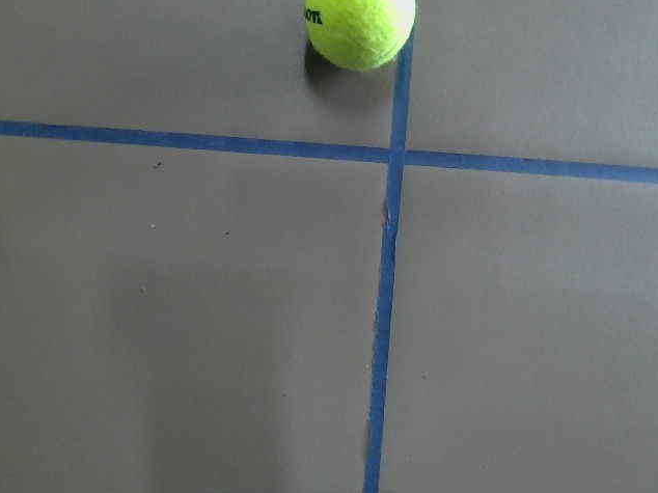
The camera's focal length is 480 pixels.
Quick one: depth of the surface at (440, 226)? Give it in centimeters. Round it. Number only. 32
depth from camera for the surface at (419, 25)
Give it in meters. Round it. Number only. 0.32
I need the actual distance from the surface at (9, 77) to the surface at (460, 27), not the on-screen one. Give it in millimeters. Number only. 305
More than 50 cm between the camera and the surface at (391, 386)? no
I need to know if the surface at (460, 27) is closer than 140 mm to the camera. no
